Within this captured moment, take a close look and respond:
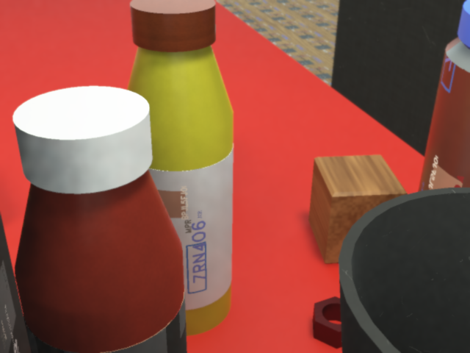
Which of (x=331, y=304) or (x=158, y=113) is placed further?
(x=331, y=304)

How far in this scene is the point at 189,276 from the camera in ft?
0.786

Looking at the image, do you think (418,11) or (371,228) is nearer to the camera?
(371,228)

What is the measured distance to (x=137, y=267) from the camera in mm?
137

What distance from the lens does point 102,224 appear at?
5.18 inches

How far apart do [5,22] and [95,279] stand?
0.639 meters

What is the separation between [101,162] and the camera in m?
0.124

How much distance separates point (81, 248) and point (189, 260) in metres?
0.107

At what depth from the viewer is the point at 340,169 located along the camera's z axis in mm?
299

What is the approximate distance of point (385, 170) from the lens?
0.299 metres

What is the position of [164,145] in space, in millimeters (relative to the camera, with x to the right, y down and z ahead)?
(-25, -11, 210)

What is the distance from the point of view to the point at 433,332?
0.185 m

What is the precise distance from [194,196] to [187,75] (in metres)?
0.046

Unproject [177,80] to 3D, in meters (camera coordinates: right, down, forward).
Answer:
(-0.020, -0.033, 0.204)

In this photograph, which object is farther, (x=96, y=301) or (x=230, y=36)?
(x=230, y=36)

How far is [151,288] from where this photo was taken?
14.0 centimetres
